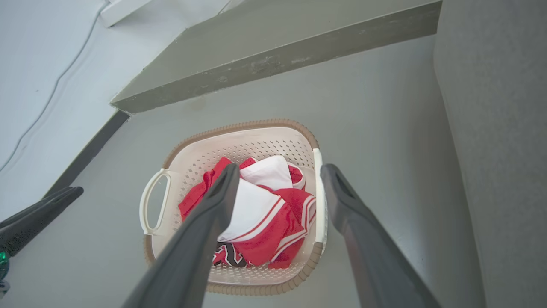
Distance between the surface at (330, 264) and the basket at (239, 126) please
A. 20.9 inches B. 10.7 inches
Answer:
B
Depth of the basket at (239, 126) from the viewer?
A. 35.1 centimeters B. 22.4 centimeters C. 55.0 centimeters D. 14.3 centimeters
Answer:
A
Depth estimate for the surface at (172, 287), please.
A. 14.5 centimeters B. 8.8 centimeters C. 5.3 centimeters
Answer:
C
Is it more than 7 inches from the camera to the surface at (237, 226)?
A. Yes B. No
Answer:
A
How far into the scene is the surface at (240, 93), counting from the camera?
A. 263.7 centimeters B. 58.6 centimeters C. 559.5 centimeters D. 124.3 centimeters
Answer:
B
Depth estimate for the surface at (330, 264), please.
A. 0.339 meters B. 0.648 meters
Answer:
A
